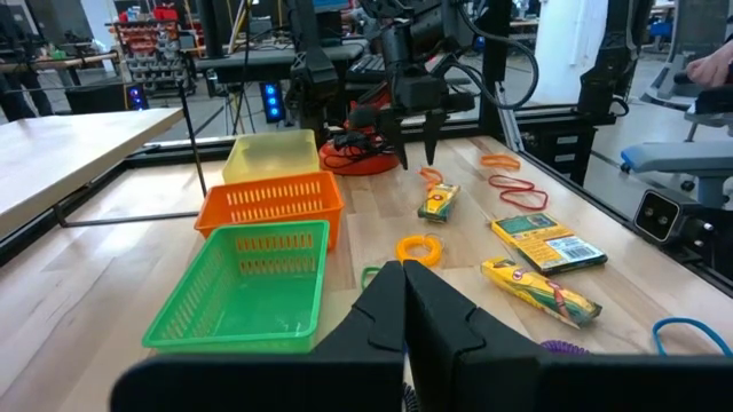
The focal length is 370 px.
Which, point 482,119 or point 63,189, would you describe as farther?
point 482,119

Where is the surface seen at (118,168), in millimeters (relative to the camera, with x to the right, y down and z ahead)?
(-468, -76, 685)

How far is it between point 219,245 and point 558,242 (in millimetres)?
343

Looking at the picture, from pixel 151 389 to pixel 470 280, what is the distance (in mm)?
347

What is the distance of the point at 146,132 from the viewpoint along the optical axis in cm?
37.1

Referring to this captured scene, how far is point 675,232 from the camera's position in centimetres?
36.6

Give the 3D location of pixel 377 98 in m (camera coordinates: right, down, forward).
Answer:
(0.013, -0.192, 0.645)

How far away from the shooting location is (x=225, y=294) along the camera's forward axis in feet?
1.134

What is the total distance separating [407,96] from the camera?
0.487 meters

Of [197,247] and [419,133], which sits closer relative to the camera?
[197,247]

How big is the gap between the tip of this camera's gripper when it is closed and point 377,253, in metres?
0.302

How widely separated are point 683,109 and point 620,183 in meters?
0.544

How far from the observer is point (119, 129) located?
378 mm

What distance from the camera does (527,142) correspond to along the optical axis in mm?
777

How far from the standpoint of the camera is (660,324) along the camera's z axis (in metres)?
0.289

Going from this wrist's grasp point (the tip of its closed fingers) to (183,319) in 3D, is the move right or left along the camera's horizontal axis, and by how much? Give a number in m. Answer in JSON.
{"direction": "left", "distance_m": 0.152}

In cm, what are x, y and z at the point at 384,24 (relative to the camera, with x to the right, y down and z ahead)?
(2.1, -26.4, 52.6)

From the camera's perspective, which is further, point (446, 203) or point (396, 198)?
point (396, 198)

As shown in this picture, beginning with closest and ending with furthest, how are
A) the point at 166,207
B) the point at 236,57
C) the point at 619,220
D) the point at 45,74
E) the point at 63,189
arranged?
1. the point at 63,189
2. the point at 619,220
3. the point at 166,207
4. the point at 236,57
5. the point at 45,74

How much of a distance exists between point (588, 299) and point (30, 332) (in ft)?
1.629

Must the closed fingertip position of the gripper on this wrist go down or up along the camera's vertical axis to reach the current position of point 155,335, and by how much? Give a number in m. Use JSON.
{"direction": "down", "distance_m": 0.065}

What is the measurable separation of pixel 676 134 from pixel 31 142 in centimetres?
380.6

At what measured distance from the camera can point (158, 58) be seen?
4731mm

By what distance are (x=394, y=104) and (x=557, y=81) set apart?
3616 millimetres

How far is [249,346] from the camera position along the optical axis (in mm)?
229

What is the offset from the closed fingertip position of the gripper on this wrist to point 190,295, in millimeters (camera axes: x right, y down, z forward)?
(-154, 50, 187)

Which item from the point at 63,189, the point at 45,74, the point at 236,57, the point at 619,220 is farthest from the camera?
the point at 45,74
